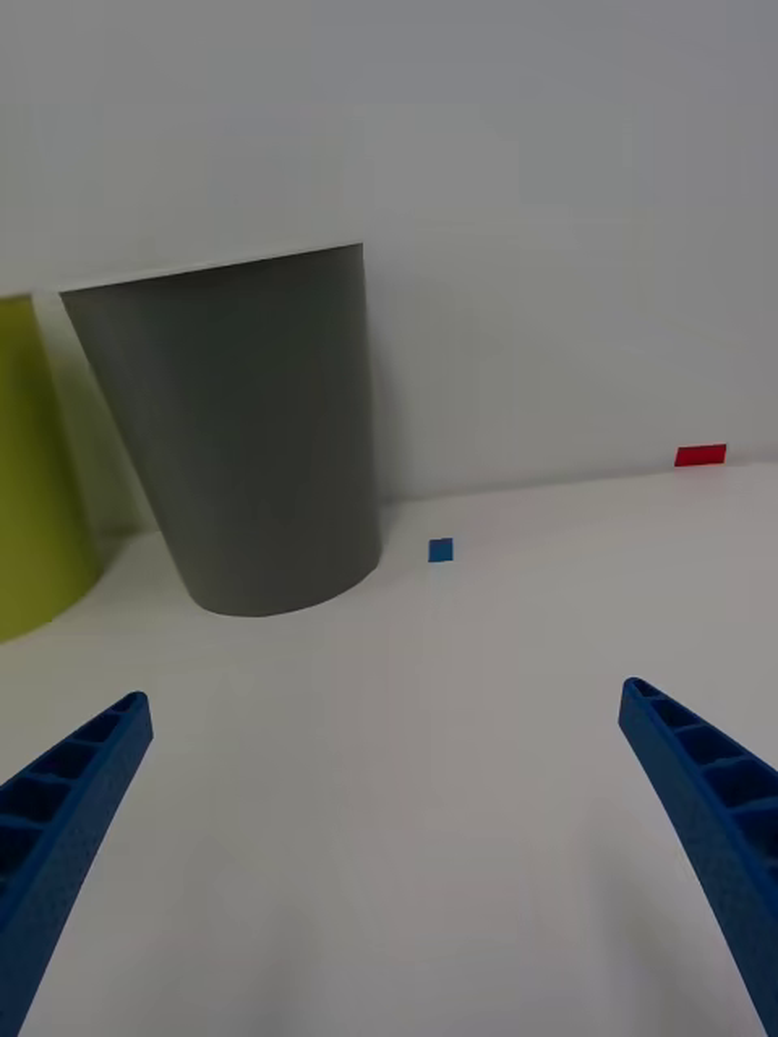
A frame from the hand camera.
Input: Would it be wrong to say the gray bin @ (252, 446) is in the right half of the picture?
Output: yes
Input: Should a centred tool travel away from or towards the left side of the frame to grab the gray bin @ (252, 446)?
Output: towards
